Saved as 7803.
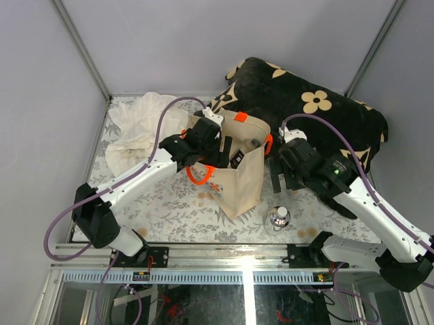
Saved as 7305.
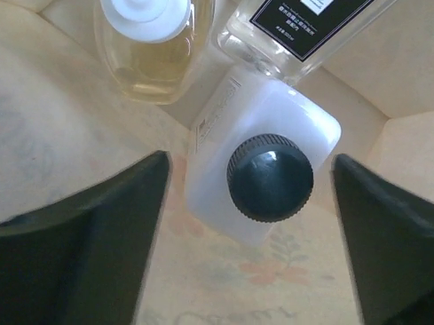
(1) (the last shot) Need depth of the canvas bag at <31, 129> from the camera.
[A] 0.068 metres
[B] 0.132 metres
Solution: B
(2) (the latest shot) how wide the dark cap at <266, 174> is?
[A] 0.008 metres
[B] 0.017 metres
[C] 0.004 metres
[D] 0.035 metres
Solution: D
